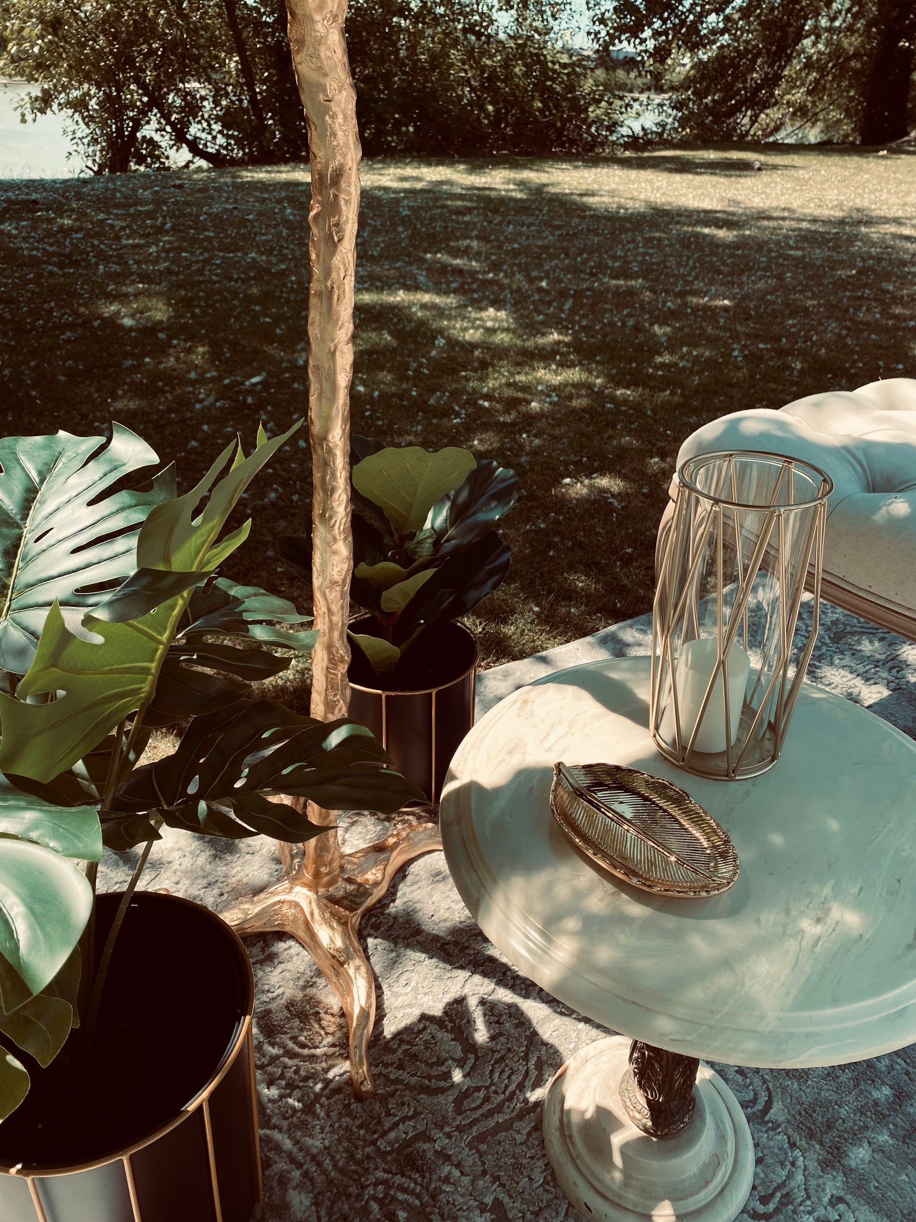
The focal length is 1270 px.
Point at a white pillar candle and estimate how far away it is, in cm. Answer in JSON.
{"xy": [696, 691], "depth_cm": 127.8}
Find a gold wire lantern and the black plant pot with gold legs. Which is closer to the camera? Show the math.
Gold wire lantern: at (736, 610), depth: about 124.0 cm
Black plant pot with gold legs: at (419, 701), depth: about 176.8 cm
Comparison: 124.0 < 176.8
Closer: gold wire lantern
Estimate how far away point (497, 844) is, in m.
1.21
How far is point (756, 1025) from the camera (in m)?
1.06
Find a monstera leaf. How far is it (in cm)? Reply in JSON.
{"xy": [261, 771], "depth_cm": 118.8}
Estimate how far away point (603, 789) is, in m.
1.22
